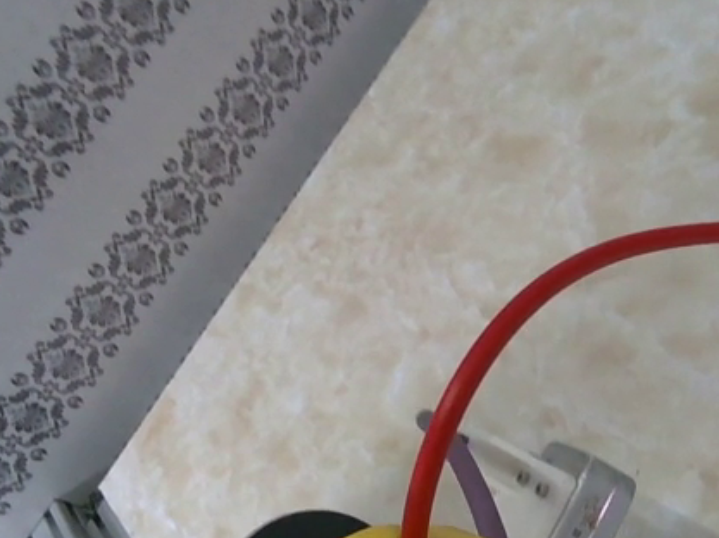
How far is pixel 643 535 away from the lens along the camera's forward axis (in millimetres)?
329

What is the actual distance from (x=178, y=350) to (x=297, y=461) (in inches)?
10.05

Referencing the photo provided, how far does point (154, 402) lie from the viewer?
2.315ft

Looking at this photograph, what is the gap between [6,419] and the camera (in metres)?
0.621

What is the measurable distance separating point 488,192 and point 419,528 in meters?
0.457

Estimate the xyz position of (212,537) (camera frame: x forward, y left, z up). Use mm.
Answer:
(514, 112, -205)

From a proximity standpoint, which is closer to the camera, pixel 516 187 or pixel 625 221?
pixel 625 221

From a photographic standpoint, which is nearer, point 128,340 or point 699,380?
point 699,380

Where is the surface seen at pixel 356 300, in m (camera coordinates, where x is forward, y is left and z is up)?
(0.551, 0.002, -0.026)

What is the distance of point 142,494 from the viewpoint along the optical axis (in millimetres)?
592

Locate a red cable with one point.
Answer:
(538, 294)

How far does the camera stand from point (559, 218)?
1.528ft

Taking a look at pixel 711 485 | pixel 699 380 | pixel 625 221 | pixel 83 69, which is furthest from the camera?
pixel 83 69

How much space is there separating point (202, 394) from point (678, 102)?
1.479ft

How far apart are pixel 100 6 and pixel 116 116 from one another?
89mm

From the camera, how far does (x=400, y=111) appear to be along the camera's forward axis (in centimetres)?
64.4

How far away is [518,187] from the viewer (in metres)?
0.504

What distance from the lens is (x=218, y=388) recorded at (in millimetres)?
601
